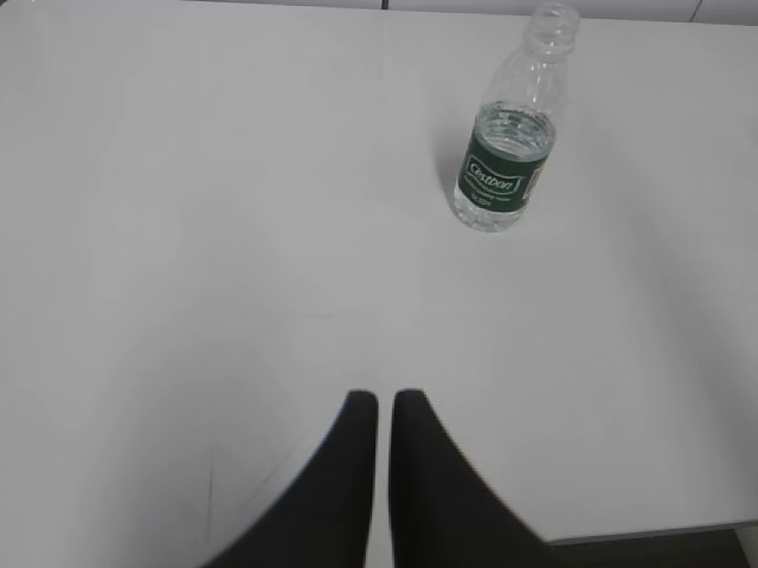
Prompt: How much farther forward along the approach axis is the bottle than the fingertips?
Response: Approx. 11.9 inches

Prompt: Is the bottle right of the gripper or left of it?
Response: Right

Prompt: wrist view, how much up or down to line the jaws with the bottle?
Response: 1.3 inches up

